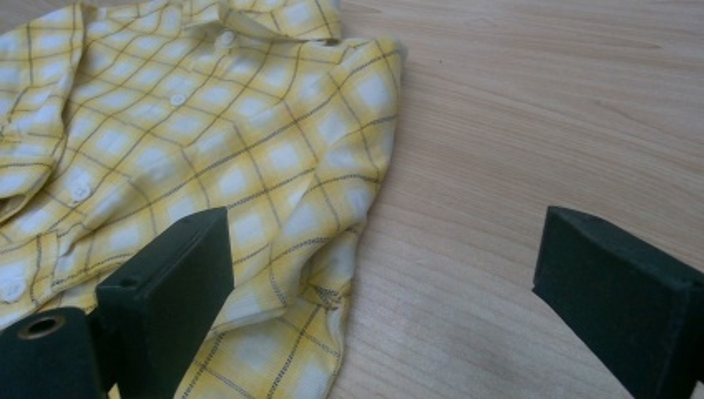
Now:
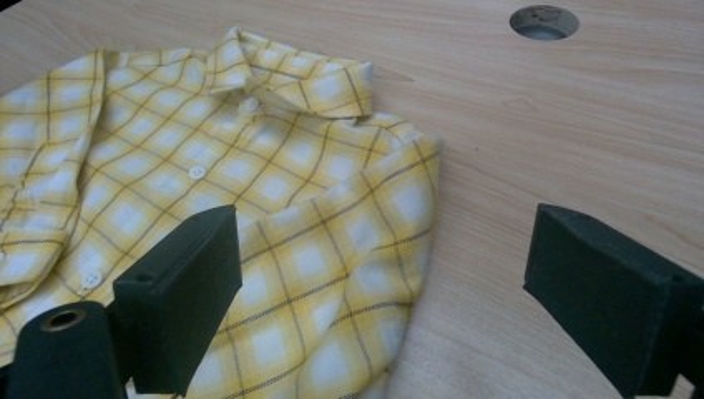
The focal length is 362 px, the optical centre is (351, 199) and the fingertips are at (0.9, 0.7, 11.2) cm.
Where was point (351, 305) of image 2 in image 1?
[320, 178]
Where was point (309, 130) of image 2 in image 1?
[282, 55]
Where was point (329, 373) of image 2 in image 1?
[300, 226]
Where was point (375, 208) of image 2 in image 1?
[342, 103]
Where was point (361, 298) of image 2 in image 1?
[329, 172]
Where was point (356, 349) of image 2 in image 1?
[325, 208]
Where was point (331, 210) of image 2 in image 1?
[302, 110]
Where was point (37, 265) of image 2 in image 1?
[27, 182]
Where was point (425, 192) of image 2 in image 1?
[387, 82]
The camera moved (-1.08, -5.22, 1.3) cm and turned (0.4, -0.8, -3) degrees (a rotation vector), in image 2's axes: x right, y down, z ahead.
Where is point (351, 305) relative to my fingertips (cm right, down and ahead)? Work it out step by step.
In image 1: (320, 178)
Lens distortion: small
Corrected for the turn = (320, 178) rotated by (-0.4, 0.8, 3) degrees = (326, 179)
Shift in y = 179 - 305 = -126 px
Pixels from centre = 179 - 199 = -20 px
Depth = (focal length * move down - pixels from centre * move ahead) / shift = (362 * (-5.22) - (-20) * 1.3) / (-126) = (-1889.64 - (-26)) / (-126) = -1863.64 / (-126) = 14.8 cm
Right of the camera = (x - centre x) * depth / focal length = (351 - 351) * 14.8 / 362 = 0.0 cm
Down from the camera = (y - centre y) * depth / focal length = (305 - 199) * 14.8 / 362 = 4.3 cm
Offset = (right, down, depth) - fingertips = (0.0, 4.3, 14.8) - (0.9, 0.7, 11.2) = (-0.9, 3.6, 3.6) cm
Would the fingertips close on that exact spot? no
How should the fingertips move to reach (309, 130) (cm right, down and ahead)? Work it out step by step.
In image 1: (282, 55)
Lens distortion: small
Corrected for the turn = (282, 55) rotated by (-0.4, 0.8, 3) degrees = (295, 55)
Shift in y = 55 - 130 = -75 px
Pixels from centre = 55 - 199 = -144 px
Depth = (focal length * move down - pixels from centre * move ahead) / shift = (362 * (-5.22) - (-144) * 1.3) / (-75) = (-1889.64 - (-187.2)) / (-75) = -1702.44 / (-75) = 22.7 cm
Right of the camera = (x - centre x) * depth / focal length = (309 - 351) * 22.7 / 362 = -2.6 cm
Down from the camera = (y - centre y) * depth / focal length = (130 - 199) * 22.7 / 362 = -4.3 cm
Offset = (right, down, depth) - fingertips = (-2.6, -4.3, 22.7) - (0.9, 0.7, 11.2) = (-3.5, -5.0, 11.5) cm
Would the fingertips close on that exact spot? no
